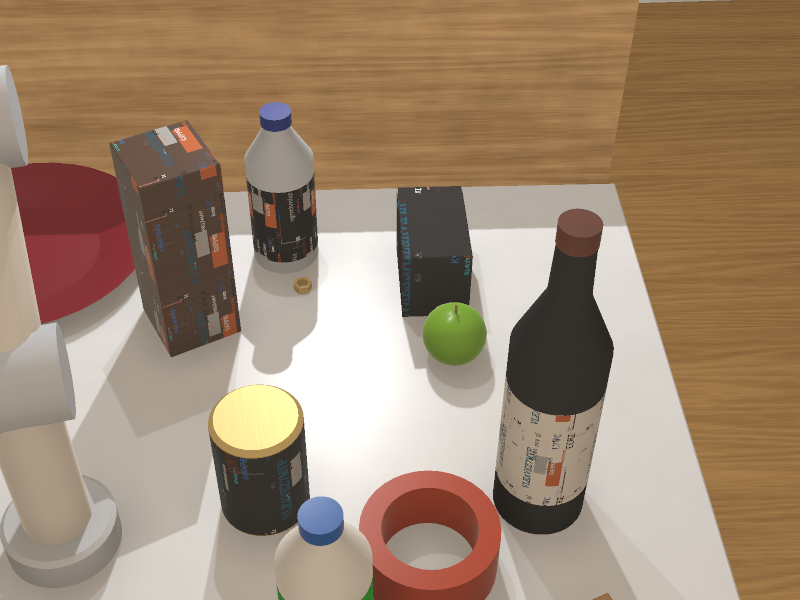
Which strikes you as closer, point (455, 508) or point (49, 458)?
point (49, 458)

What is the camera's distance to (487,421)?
100.8 centimetres

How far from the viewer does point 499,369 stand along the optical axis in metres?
1.054

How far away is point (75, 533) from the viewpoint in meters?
0.871

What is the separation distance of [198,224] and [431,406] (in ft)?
0.869

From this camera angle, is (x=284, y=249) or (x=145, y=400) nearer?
(x=145, y=400)

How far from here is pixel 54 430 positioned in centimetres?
79.7

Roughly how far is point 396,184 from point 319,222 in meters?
0.158

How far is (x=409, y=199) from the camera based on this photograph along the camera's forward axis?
1.113 meters

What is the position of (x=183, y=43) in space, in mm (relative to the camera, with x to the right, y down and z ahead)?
(-230, -272, 1188)

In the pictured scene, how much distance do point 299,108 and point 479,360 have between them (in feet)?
1.247

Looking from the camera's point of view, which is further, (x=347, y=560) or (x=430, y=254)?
(x=430, y=254)

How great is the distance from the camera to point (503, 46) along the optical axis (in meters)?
1.208

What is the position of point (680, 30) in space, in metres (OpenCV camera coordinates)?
(0.824, -0.791, 3.288)

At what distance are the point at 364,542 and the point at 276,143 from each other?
1.431 feet

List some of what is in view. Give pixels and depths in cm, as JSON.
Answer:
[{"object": "box", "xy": [178, 235], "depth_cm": 97.3}, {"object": "can", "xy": [260, 458], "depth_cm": 84.3}]

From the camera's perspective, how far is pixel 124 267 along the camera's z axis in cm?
112.5

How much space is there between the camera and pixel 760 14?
3360 millimetres
